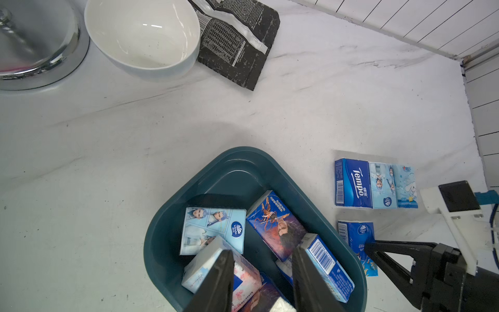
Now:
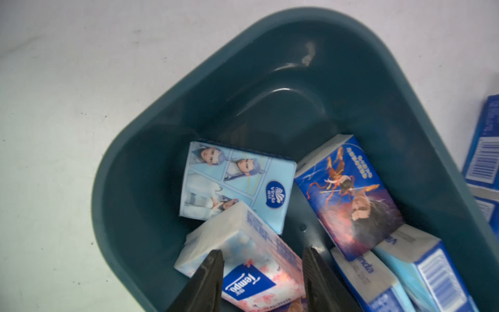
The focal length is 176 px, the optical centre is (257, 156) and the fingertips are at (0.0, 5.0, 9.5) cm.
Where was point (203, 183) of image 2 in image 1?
[194, 230]
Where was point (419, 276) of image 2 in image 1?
[311, 255]
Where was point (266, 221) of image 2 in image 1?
[233, 246]
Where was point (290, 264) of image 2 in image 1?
[249, 269]
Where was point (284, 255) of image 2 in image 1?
[245, 264]
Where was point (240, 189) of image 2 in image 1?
[216, 229]
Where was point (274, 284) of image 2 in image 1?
[242, 281]
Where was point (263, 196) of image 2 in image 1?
[230, 231]
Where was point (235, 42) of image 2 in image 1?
[211, 162]
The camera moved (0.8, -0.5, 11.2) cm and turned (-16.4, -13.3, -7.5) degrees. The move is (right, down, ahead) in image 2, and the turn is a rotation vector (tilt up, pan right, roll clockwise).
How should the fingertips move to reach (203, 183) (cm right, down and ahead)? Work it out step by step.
Match in image 1: (194, 230)
Lens distortion: small
With the camera's turn undone = (194, 230) rotated by (16.4, 13.3, 7.5) degrees = (235, 168)
Parallax in x = 235 - 203 = 32 px
Pixels from centre = 235 - 257 = -22 px
Depth = (focal length * move right - pixels from centre * move ahead) / parallax = (176 * 0.8 - (-22) * 11.2) / 32 = (140.8 - (-246.4)) / 32 = 387.2 / 32 = 12.1 cm
Right of the camera: about -3.8 cm
Down from the camera: about 1.7 cm
From the fingertips = (right, down, depth) - fingertips = (-3.8, 1.7, 12.1) - (0.0, 5.0, 9.5) = (-3.8, -3.3, 2.6) cm
Between the fingers? no
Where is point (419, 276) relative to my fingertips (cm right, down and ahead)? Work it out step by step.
Match in image 1: (311, 255)
Lens distortion: small
With the camera's turn undone = (311, 255) rotated by (16.4, 13.3, 7.5) degrees = (340, 210)
Parallax in x = 340 - 419 = -79 px
Pixels from centre = 340 - 257 = 83 px
Depth = (focal length * move right - pixels from centre * move ahead) / parallax = (176 * 0.8 - 83 * 11.2) / (-79) = (140.8 - 929.6) / (-79) = -788.8 / (-79) = 10.0 cm
Right of the camera: about 9.2 cm
Down from the camera: about 6.4 cm
From the fingertips = (right, down, depth) - fingertips = (9.2, 6.4, 10.0) - (0.0, 5.0, 9.5) = (9.2, 1.4, 0.5) cm
Between the fingers? no
